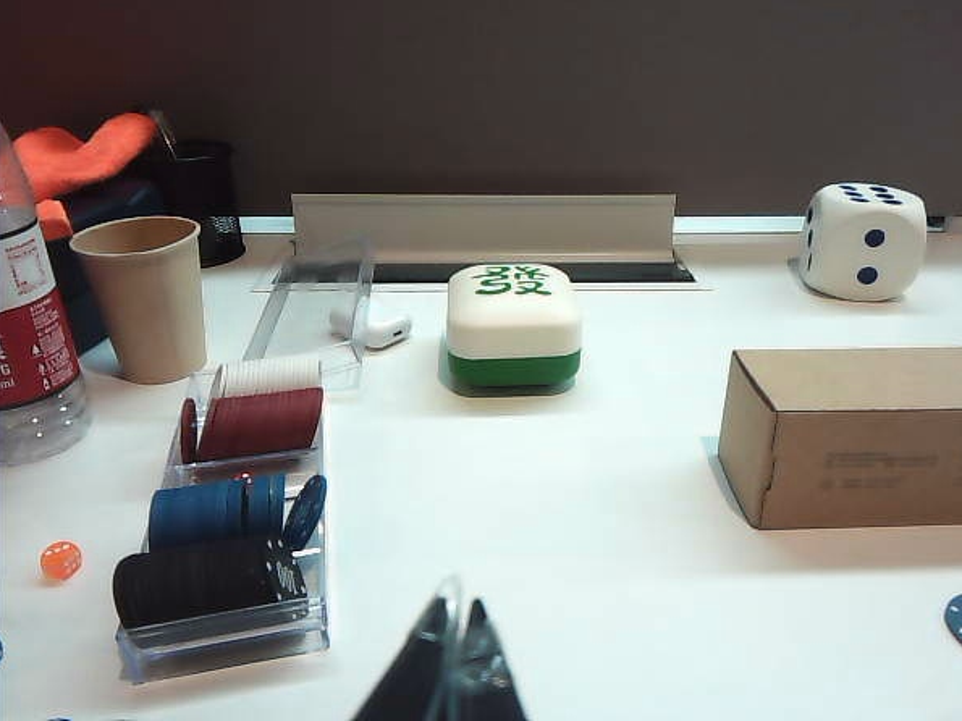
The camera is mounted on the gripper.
The gap from the gripper tips to the bottle is around 0.375 m.
Relative to my fingers, the box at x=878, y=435 is on my right.
From the end effector fingertips to the paper cup it is 0.421 m.
